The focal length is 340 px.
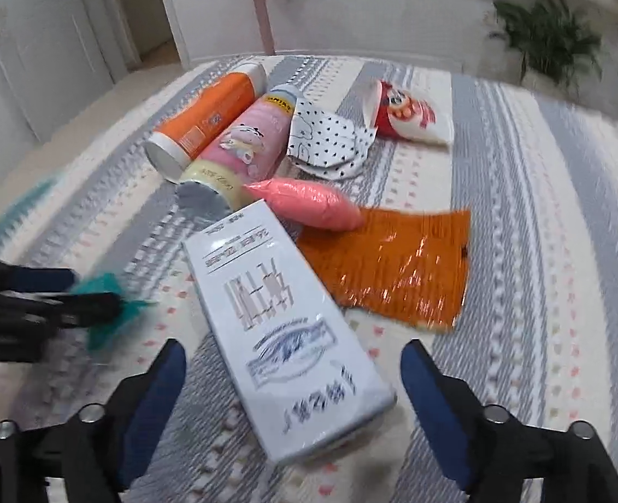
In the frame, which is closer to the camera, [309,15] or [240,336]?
[240,336]

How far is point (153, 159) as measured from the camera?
0.26 metres

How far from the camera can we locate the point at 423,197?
0.23 meters

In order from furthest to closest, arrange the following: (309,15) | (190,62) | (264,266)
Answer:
(190,62) → (309,15) → (264,266)

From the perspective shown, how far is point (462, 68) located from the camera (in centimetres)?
129.5

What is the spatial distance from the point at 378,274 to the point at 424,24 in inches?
59.89

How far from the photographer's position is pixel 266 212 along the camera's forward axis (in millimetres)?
181

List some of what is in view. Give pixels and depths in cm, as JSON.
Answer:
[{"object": "crumpled polka-dot wrapper", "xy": [329, 141], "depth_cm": 27.3}, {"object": "pink pouch", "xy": [307, 204], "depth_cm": 18.9}, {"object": "white-and-blue carton", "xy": [291, 343], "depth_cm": 13.4}, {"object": "red-and-white cup", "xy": [406, 116], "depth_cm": 25.9}, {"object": "orange foil wrapper", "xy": [400, 267], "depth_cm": 19.0}]

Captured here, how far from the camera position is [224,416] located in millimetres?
148

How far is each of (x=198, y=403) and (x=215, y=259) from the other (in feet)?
0.24

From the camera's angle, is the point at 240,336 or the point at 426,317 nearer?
the point at 240,336

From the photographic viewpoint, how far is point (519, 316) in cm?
16.6

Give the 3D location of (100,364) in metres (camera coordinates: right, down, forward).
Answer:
(-0.126, 0.068, 0.168)

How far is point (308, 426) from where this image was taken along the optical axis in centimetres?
11.2

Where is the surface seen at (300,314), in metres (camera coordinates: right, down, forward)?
(-0.003, 0.027, 0.141)

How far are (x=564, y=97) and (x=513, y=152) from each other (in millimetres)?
1223

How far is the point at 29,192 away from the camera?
0.47 meters

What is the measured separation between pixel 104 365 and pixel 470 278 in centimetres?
22.7
